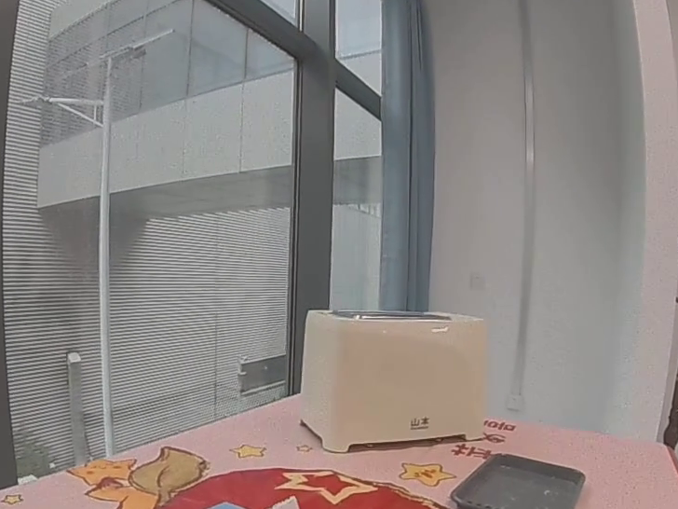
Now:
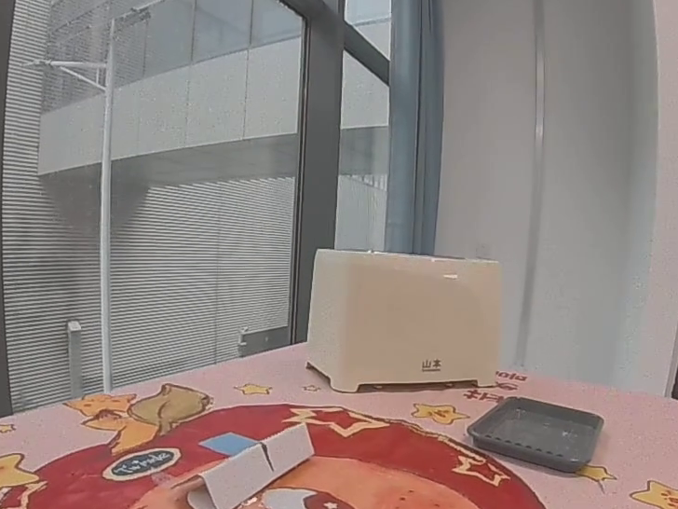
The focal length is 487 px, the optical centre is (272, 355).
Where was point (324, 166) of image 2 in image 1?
[318, 199]
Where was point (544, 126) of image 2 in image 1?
[534, 156]
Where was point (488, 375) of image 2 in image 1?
[476, 427]
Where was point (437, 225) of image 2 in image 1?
[431, 254]
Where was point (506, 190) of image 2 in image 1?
[498, 221]
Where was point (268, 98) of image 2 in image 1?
[263, 131]
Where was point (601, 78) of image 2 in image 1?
[589, 107]
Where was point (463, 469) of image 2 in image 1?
out of view
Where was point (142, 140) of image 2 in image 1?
[140, 173]
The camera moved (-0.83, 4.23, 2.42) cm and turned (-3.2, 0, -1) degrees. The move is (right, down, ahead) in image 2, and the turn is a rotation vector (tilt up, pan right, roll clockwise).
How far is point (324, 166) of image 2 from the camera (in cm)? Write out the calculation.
Match in image 1: (318, 199)
Lens distortion: too large to triangulate
Estimated depth ≈ 202.5 cm
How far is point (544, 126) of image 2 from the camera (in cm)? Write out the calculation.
Match in image 1: (534, 156)
Lens distortion: too large to triangulate
Estimated depth ≈ 226.6 cm
